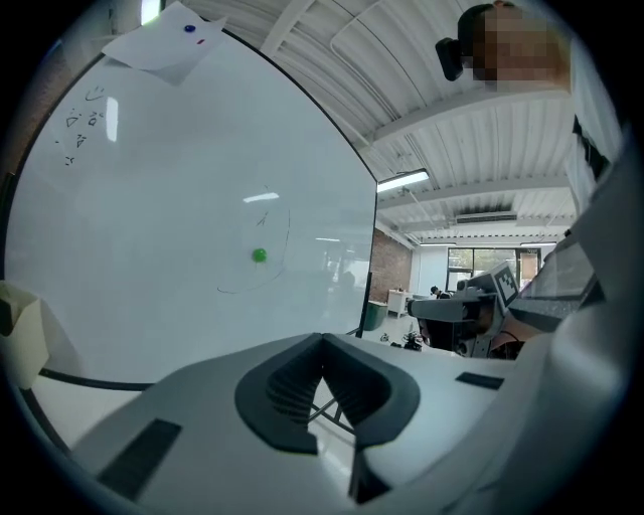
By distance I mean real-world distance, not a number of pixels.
As the crow flies, the point at column 442, row 247 to the point at column 439, row 194 is 10 feet.
Measured from the camera, the point at column 403, row 151 is 6 feet away.
Of the point at column 431, row 193 and the point at column 442, row 247, nearest the camera position is the point at column 431, row 193.
